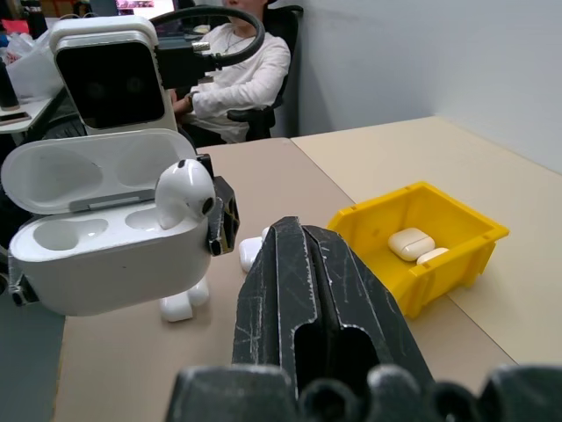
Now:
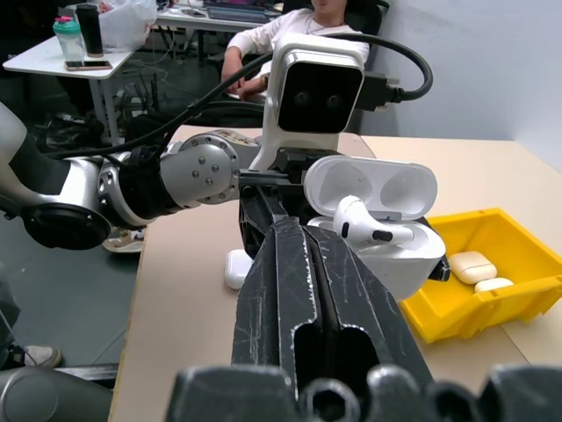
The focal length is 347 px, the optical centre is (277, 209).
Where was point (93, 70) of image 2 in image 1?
[10, 124]
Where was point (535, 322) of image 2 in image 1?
[476, 283]
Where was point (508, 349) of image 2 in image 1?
[456, 316]
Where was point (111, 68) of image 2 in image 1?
[30, 118]
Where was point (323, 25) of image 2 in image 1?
[242, 37]
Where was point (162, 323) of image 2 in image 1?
[97, 377]
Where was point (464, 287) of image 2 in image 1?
[406, 264]
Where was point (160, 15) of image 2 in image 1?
hidden
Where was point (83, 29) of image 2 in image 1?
out of view
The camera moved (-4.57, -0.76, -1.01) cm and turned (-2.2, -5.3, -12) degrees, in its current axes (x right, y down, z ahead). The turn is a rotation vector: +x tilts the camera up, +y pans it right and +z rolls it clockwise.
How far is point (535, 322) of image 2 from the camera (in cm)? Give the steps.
In image 1: (476, 283)
Lens distortion: small
With the camera's turn undone = (476, 283) rotated by (2.2, 5.3, 12) degrees = (499, 318)
Disparity in x = 499 - 535 = -36 px
Pixels from centre = 499 - 277 = 222 px
Depth = (focal length × move right - pixels from centre × move ahead) / disparity = (347 × (-4.57) - 222 × (-1.01)) / (-36) = (-1585.79 - (-224.22)) / (-36) = -1361.57 / (-36) = 37.8 cm
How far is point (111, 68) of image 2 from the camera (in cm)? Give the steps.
In image 1: (30, 118)
Lens distortion: small
With the camera's turn undone = (30, 118) rotated by (2.2, 5.3, 12) degrees = (96, 65)
Disparity in x = 96 - 111 = -15 px
Pixels from centre = 96 - 277 = -181 px
Depth = (focal length × move right - pixels from centre × move ahead) / disparity = (347 × (-4.57) - (-181) × (-1.01)) / (-15) = (-1585.79 - 182.81) / (-15) = -1768.6 / (-15) = 117.9 cm
